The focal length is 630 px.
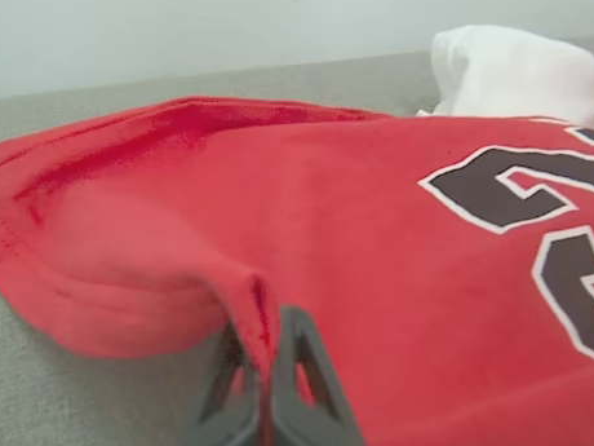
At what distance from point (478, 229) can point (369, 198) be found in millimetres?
33

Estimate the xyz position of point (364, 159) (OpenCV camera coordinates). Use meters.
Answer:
(0.022, -0.020, 0.210)

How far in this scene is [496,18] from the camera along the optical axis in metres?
0.638

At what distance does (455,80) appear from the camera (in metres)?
0.312

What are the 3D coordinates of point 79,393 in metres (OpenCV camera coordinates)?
(-0.065, 0.051, 0.178)

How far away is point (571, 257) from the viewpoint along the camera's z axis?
0.183m

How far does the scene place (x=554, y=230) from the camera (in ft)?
0.621

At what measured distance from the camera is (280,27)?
1.835 ft

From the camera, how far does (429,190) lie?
19.8cm

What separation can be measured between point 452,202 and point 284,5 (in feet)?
1.322

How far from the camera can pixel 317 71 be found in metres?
0.398

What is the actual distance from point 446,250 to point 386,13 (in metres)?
0.461

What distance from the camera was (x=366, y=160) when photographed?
8.27 inches

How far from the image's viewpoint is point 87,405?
176mm

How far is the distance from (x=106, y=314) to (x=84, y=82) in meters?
0.408

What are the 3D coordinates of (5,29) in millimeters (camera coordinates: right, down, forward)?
(-219, -146, 473)
